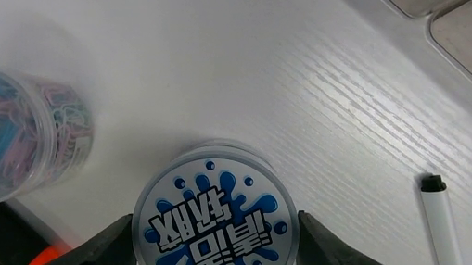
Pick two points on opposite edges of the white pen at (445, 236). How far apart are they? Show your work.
Real size ≈ 1.4 cm
Opposite edges: (431, 239), (456, 234)
Size in the image = sqrt((456 - 431)^2 + (239 - 234)^2) = 25 px
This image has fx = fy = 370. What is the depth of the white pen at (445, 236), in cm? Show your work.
Distance from the camera = focal length * real size / size in the image = 370 * 1.4 / 25 = 20.7 cm
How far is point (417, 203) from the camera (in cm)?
20.7
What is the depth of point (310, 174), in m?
0.20
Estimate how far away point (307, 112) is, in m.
0.20
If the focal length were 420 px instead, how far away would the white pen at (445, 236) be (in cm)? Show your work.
Distance from the camera = focal length * real size / size in the image = 420 * 1.4 / 25 = 23.5 cm
